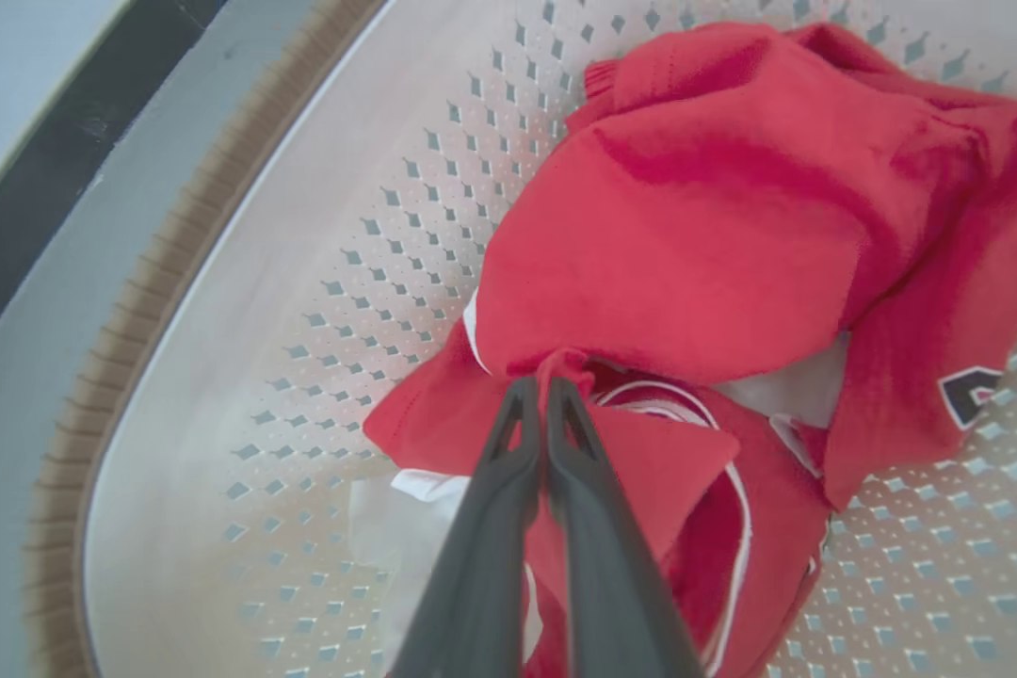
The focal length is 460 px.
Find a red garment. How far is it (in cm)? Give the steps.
Location: (783, 196)
Endpoints: (539, 171), (961, 435)
Span in pixels = sqrt((961 - 539)**2 + (435 - 171)**2) = 498 px
Actual span ~ 15.3 cm
Distance from the camera = focal length * actual span / span in pixels = 460 * 15.3 / 498 = 14.1 cm
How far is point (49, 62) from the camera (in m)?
0.27
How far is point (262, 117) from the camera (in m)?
0.11
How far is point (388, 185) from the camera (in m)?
0.15
